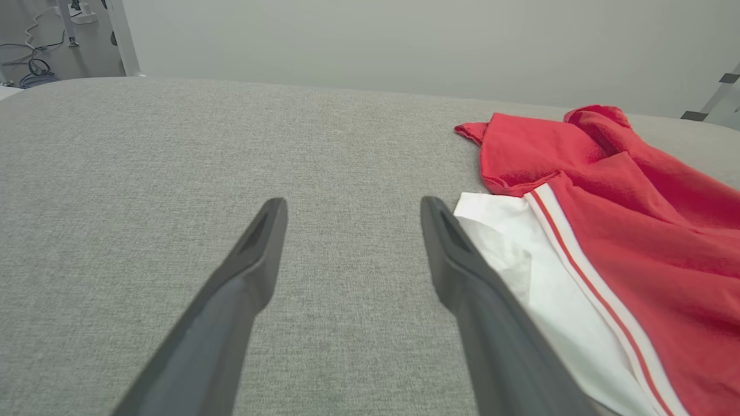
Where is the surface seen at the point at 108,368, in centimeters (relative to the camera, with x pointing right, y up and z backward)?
(-12.2, -7.6, -14.9)

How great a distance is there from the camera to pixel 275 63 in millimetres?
590

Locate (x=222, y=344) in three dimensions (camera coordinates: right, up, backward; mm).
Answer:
(-29, -27, -66)

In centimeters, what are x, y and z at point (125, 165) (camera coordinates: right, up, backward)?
(-18.6, 3.2, -23.8)

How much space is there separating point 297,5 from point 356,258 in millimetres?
492

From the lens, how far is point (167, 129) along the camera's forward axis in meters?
0.277

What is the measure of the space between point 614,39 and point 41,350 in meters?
0.851

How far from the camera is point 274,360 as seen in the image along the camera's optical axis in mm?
167

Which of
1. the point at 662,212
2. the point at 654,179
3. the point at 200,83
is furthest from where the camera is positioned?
the point at 200,83

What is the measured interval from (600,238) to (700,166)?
26.8 cm

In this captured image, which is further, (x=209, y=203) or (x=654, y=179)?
(x=654, y=179)

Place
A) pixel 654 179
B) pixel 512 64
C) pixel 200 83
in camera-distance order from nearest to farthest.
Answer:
pixel 654 179 → pixel 200 83 → pixel 512 64

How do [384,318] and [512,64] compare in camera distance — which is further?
[512,64]

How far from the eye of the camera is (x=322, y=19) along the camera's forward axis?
1.785 ft

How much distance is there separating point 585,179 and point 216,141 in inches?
11.57

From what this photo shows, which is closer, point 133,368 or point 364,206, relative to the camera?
point 133,368

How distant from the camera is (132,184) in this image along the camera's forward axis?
22.6cm

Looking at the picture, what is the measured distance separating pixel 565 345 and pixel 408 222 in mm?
113

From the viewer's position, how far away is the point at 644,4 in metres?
0.580

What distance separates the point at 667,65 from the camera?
2.196ft

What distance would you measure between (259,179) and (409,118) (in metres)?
0.182

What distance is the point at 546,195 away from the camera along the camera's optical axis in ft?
0.842

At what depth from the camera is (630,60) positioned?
653 mm
